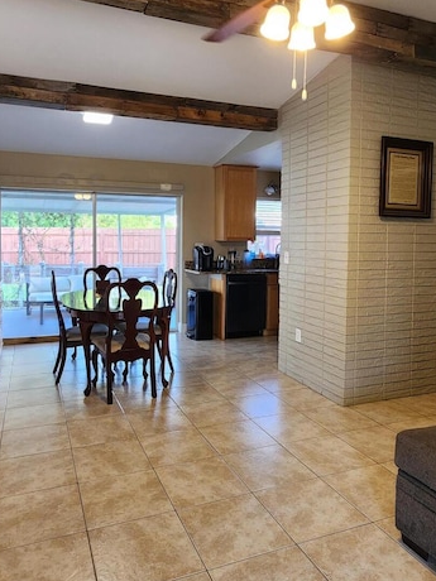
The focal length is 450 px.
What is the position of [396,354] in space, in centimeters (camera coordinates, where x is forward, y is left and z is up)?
(377, -146, -51)

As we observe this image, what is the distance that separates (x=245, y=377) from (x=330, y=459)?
1666 mm

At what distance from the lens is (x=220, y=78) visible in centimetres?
390

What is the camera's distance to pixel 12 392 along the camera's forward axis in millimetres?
3862

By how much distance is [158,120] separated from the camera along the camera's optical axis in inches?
178

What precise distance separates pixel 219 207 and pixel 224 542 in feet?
15.7

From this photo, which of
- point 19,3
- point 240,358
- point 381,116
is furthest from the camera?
point 240,358

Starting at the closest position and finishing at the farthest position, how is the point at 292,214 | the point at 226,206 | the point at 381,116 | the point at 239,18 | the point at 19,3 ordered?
1. the point at 239,18
2. the point at 19,3
3. the point at 381,116
4. the point at 292,214
5. the point at 226,206

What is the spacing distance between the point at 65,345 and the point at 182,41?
9.10 ft

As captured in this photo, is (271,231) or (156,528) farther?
(271,231)

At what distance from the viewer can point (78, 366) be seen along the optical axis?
468 centimetres

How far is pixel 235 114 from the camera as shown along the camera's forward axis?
4462mm

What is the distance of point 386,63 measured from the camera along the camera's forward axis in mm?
3314

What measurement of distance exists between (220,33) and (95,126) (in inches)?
121

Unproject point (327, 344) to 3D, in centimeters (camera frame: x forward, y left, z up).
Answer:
(377, -90, -43)

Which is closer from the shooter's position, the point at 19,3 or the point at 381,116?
the point at 19,3

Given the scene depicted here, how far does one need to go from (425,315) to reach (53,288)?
3282mm

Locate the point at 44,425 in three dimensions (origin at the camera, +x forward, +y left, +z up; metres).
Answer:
(3.20, 1.23, -0.93)

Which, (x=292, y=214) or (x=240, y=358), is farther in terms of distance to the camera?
(x=240, y=358)

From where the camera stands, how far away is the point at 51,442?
9.64 ft

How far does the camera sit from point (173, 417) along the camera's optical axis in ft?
11.0

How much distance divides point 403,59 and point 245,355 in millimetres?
3349

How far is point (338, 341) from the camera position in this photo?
12.0ft
